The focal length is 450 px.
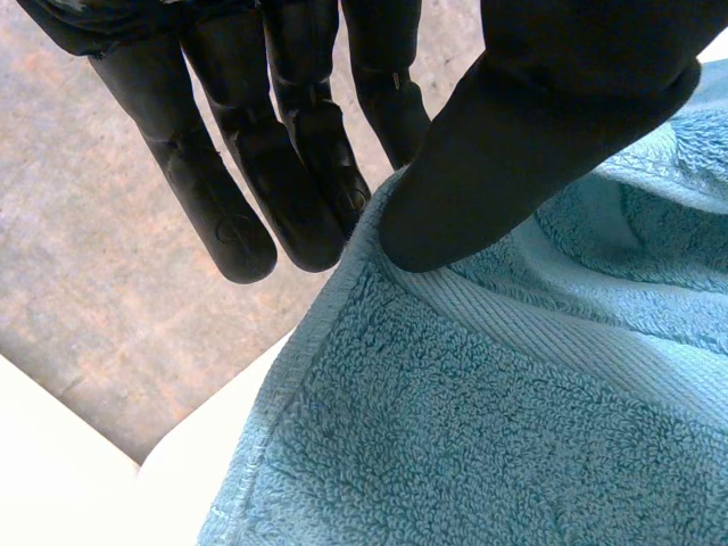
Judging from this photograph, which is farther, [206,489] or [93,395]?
[93,395]

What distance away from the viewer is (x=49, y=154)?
0.521m

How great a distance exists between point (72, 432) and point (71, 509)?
0.111m

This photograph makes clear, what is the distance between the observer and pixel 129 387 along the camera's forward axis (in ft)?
1.986

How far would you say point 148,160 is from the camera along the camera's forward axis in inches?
21.83

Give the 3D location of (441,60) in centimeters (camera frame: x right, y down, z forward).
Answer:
(11.2, -31.4, 64.5)

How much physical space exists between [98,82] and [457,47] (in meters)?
0.480

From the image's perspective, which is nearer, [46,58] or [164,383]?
[46,58]

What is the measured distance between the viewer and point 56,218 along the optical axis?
536mm

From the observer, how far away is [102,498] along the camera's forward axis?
51.1 centimetres

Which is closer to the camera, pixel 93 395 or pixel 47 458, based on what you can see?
pixel 47 458

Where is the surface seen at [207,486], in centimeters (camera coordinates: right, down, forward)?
(-16.8, 22.4, 47.3)

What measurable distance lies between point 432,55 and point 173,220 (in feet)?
1.408

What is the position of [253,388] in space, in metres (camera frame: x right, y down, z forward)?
(-0.149, 0.149, 0.594)

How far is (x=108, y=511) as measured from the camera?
50.3 centimetres

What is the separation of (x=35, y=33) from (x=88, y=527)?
0.542 metres

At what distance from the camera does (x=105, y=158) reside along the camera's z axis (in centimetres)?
53.9

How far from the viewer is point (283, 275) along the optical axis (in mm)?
639

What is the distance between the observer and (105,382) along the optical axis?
59.4 centimetres

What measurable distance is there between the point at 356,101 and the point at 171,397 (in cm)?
48.9

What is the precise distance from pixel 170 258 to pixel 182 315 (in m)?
0.080
